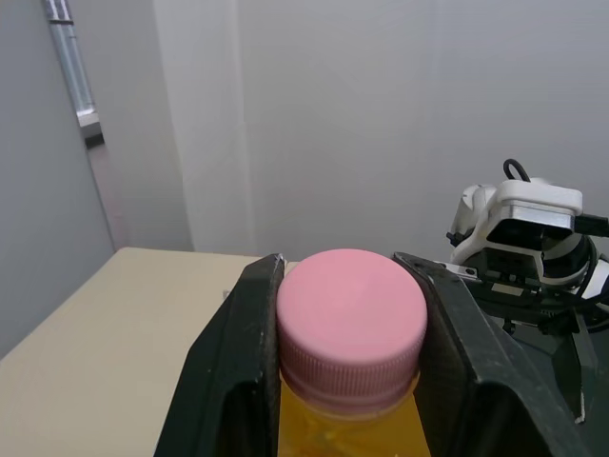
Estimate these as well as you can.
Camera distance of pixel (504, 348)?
approximately 2.4 inches
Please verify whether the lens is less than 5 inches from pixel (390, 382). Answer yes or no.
yes
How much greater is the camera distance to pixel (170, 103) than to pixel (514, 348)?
approximately 30.4 inches
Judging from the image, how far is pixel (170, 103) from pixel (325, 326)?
approximately 34.6 inches
